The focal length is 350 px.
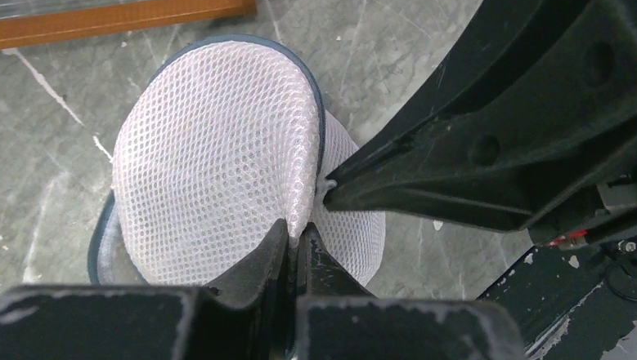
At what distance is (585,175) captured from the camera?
88mm

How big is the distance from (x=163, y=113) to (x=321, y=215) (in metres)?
0.10

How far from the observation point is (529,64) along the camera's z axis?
0.09m

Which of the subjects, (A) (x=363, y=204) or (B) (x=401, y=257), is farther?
(B) (x=401, y=257)

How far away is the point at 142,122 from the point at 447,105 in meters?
0.15

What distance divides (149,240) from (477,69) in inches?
6.70

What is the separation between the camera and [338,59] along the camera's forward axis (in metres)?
0.30

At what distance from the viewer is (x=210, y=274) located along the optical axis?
174 millimetres

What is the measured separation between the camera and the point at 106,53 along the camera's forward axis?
288 millimetres

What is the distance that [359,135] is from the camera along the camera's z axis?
0.995 feet

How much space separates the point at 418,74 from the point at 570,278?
0.23 metres

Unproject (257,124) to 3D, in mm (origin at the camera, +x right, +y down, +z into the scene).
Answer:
(-28, -25, 160)

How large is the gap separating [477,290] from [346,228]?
19.5 cm

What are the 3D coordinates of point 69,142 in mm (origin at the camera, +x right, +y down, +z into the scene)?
(-204, -31, 284)

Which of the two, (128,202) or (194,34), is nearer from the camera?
(128,202)

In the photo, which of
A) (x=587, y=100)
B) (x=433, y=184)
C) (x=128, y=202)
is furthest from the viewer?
(x=128, y=202)

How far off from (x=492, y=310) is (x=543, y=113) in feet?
0.20

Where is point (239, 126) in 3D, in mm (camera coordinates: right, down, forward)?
(-36, -25, 164)

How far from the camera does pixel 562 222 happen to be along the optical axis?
11.4cm

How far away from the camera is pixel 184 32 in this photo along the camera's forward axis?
0.29m

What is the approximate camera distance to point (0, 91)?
281mm

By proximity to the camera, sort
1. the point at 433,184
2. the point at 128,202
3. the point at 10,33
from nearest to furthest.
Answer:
the point at 433,184, the point at 128,202, the point at 10,33

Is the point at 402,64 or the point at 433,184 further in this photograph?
the point at 402,64
